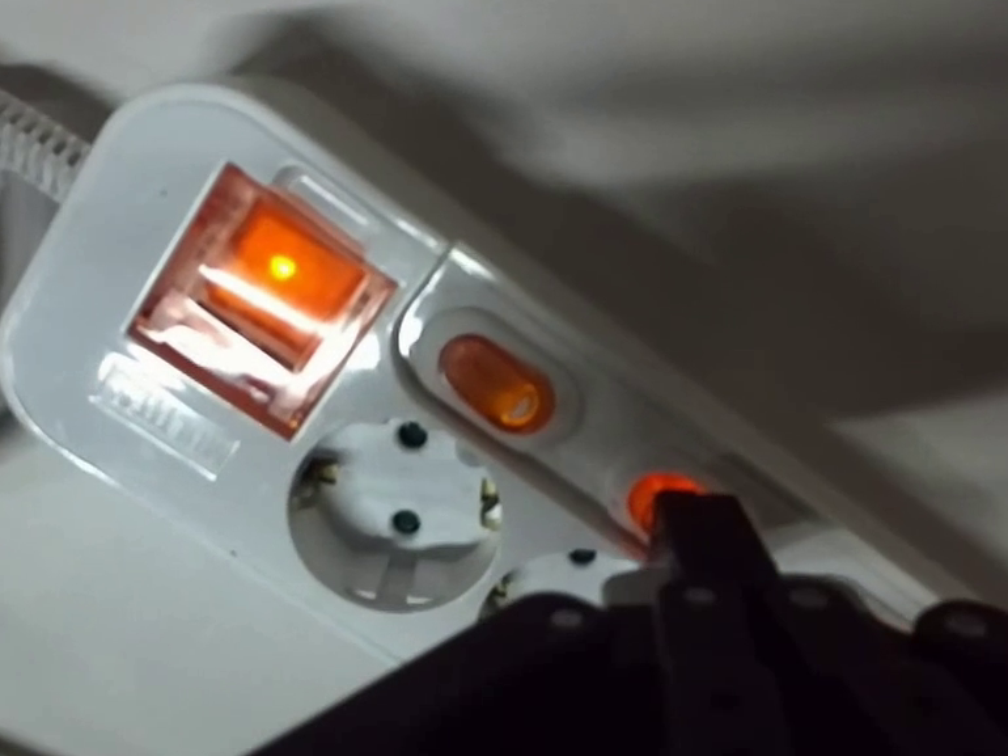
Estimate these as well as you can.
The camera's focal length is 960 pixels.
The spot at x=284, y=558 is 4 centimetres above the work surface.
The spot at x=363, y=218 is 4 centimetres above the work surface.
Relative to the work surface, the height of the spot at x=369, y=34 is 0 centimetres.
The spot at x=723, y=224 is 0 centimetres above the work surface.
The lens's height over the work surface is 19 centimetres.
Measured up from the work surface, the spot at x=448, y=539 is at 2 centimetres.
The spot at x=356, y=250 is 4 centimetres above the work surface.
